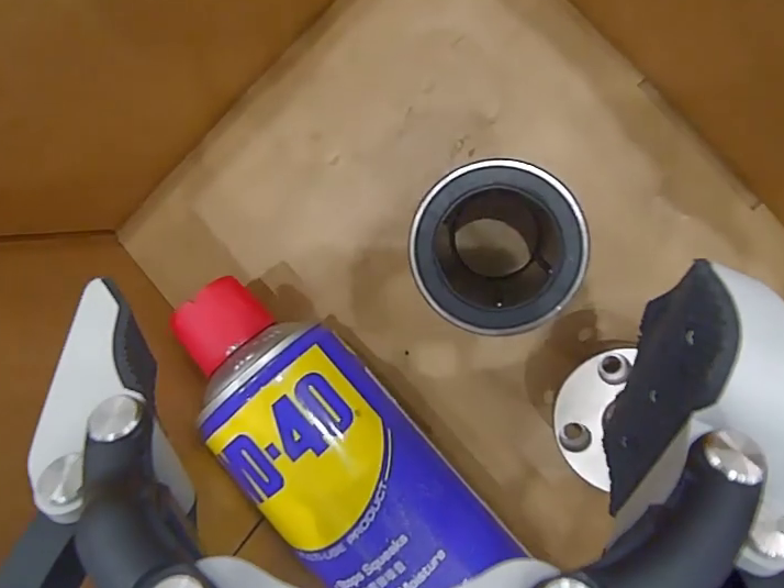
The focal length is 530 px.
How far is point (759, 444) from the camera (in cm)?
6.8
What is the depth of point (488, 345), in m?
0.222
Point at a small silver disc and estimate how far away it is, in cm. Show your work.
Location: (583, 410)
Endpoints: (576, 474), (599, 353)
Apparent size = sqrt((599 - 576)^2 + (474 - 353)^2) = 123 px
True size: about 4.7 cm
Depth = focal length * true size / apparent size = 530 * 4.7 / 123 = 20.3 cm
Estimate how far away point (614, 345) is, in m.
0.211
